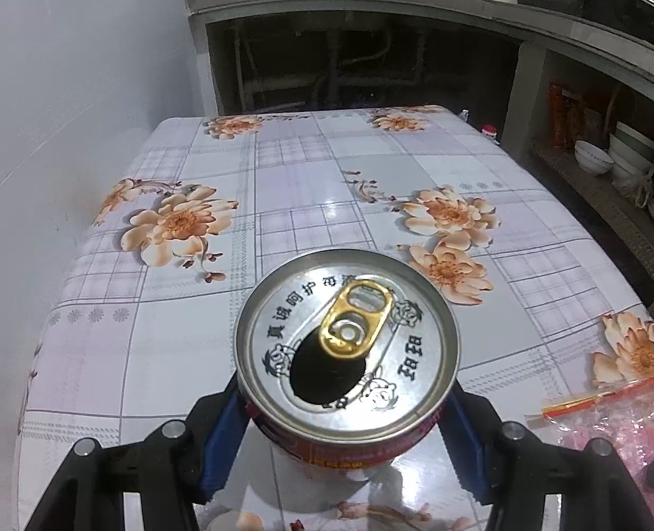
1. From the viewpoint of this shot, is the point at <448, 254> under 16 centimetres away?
no
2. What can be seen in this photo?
A drink can with a gold tab, black gripper jaws with blue pads, a flower-patterned table covering, a clear and pink plastic packet, and bowls on a shelf.
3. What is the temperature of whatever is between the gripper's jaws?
Can't tell from the photo
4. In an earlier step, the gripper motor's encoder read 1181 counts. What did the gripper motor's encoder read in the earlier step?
1181 counts
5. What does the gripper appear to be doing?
Gripping or handling a can
